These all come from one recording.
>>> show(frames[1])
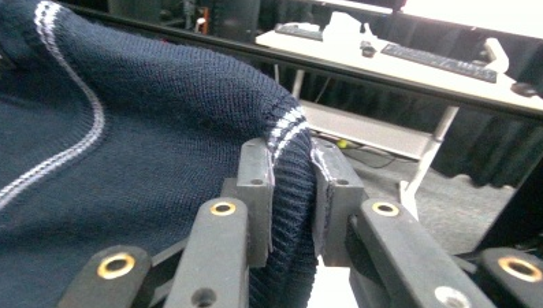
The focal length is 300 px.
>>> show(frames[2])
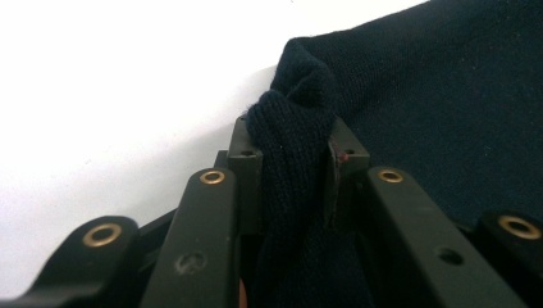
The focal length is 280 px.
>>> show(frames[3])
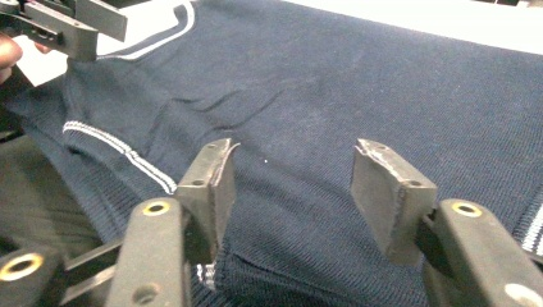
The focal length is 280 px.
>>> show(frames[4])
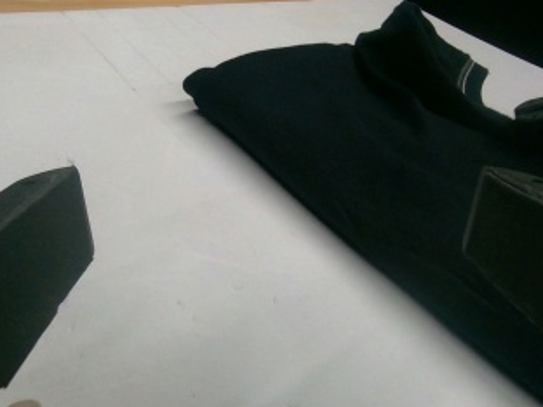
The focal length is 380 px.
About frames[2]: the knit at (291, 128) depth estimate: 9 centimetres
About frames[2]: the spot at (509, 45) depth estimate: 16 centimetres
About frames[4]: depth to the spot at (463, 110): 30 centimetres
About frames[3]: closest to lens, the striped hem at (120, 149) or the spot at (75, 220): the striped hem at (120, 149)
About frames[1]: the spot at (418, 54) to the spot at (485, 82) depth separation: 17 centimetres
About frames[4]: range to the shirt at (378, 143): 26 centimetres
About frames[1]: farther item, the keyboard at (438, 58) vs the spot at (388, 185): the spot at (388, 185)
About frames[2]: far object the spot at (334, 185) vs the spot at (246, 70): the spot at (246, 70)
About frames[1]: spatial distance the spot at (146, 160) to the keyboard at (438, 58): 138 centimetres
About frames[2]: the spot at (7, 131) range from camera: 10 centimetres
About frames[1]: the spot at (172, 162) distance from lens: 14 centimetres
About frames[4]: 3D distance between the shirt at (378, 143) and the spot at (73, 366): 21 centimetres
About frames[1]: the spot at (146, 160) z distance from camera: 14 centimetres
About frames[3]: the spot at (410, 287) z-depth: 11 centimetres
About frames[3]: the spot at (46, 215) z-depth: 24 centimetres
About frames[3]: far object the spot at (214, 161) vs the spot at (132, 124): the spot at (132, 124)
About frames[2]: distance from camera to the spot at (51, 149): 10 centimetres
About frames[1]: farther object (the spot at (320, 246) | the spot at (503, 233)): the spot at (503, 233)
